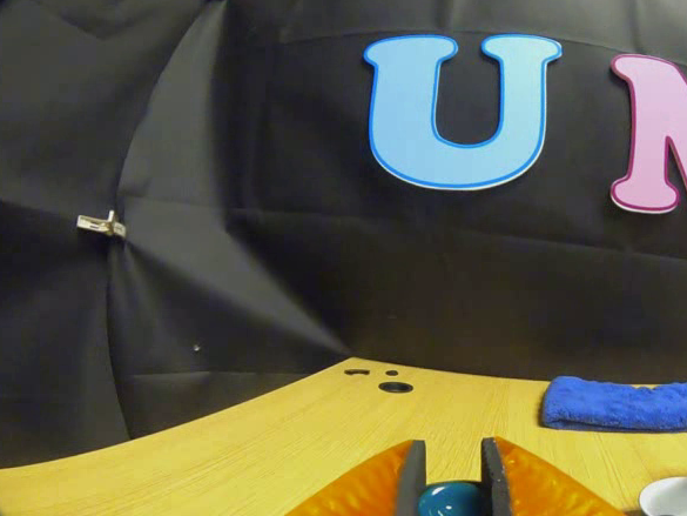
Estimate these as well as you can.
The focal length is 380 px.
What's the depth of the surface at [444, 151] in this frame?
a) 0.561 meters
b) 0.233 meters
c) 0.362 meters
a
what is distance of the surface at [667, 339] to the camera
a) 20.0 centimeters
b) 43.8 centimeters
b
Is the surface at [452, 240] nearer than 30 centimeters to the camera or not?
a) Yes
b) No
b
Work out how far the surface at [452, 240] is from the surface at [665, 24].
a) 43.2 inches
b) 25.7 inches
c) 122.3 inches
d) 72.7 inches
b
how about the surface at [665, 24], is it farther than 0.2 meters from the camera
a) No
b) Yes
b
